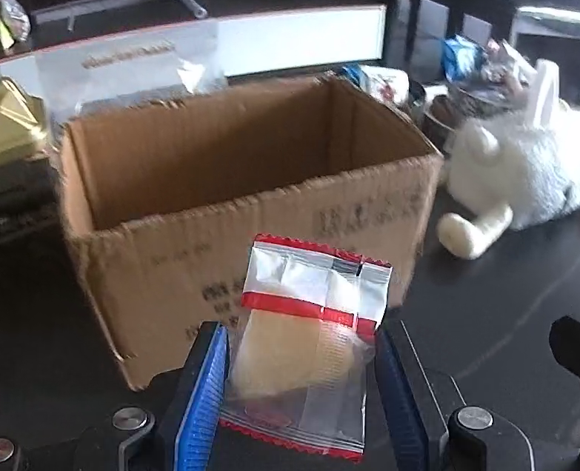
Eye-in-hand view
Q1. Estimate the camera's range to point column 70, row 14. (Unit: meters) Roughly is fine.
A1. 1.32 m

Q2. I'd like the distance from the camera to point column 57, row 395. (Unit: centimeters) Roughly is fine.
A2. 30 cm

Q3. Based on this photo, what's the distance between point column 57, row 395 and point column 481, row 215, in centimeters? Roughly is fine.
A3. 44 cm

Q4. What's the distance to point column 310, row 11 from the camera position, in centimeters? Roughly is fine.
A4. 138 cm

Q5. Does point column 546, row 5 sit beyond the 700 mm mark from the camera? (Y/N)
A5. Y

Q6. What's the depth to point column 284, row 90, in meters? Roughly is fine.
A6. 0.37 m

